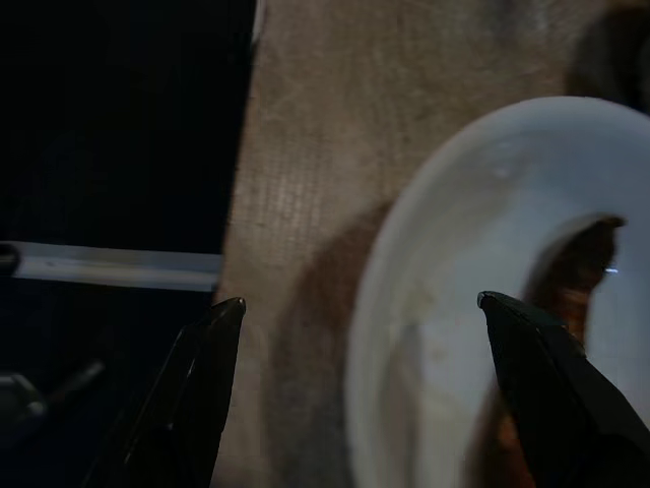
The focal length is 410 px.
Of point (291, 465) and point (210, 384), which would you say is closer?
point (210, 384)

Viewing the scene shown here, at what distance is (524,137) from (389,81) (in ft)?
0.22

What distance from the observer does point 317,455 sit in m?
0.14

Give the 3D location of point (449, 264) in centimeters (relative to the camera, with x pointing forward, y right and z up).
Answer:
(14.8, 4.4, -0.9)

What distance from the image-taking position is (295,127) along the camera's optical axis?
0.16 meters

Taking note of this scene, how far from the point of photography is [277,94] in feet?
0.54

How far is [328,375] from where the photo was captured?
0.14 meters

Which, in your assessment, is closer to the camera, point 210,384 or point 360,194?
point 210,384

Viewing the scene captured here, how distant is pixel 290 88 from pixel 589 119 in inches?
4.16

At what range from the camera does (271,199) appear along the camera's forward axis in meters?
0.15

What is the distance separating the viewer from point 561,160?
139 millimetres

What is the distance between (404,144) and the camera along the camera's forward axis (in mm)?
170

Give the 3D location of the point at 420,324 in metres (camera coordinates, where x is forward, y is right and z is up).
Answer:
(0.143, 0.033, -0.030)

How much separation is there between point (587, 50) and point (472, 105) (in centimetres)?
7.4

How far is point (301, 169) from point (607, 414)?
12.2cm

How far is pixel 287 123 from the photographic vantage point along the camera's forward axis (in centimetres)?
16.2

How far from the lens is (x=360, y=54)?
17.4 centimetres

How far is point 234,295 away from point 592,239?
0.433 feet

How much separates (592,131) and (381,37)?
0.09 m

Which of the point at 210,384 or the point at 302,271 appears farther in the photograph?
the point at 302,271

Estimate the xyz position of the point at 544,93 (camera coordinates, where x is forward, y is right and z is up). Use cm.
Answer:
(18.8, 10.1, 6.7)
